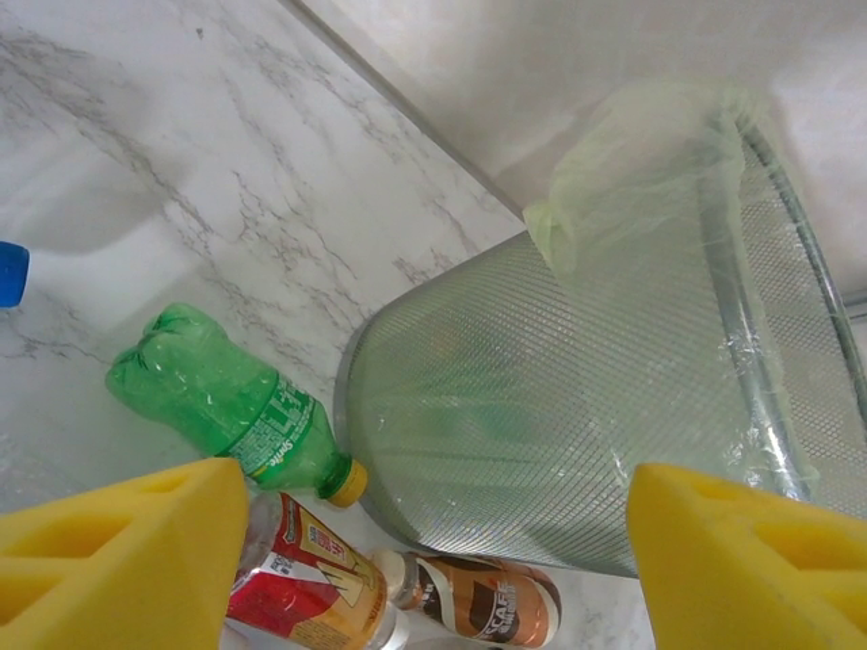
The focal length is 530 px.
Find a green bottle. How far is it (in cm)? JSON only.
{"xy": [184, 378], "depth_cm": 27.1}
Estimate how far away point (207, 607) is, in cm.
8.2
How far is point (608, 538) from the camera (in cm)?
25.5
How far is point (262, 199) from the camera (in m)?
0.393
